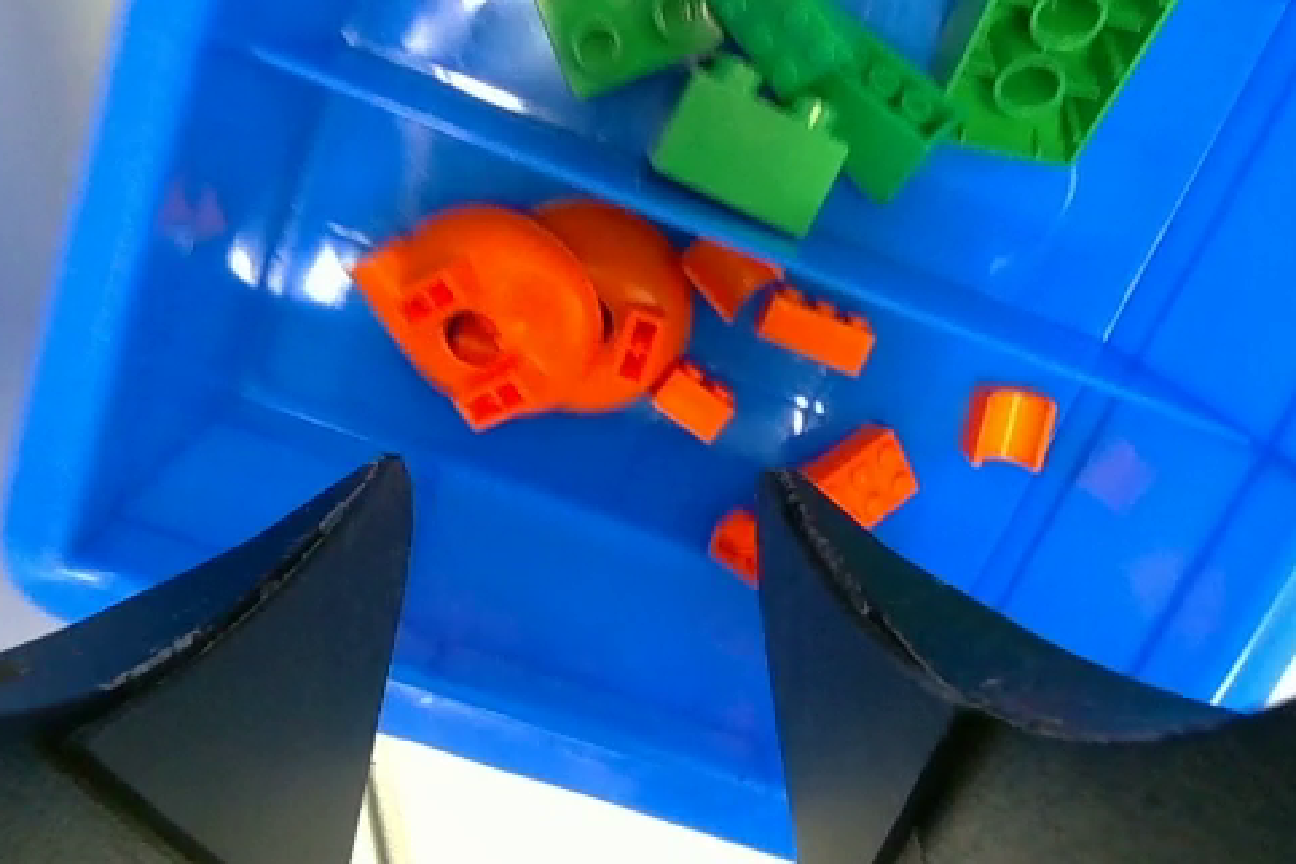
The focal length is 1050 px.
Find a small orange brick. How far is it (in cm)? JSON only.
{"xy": [693, 401], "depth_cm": 23.0}
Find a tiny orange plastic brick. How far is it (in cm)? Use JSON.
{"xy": [1010, 422], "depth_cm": 23.3}
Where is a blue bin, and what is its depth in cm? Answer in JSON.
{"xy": [1235, 299], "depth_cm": 19.9}
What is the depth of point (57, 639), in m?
0.085
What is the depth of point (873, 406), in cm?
24.0
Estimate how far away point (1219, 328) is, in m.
0.200
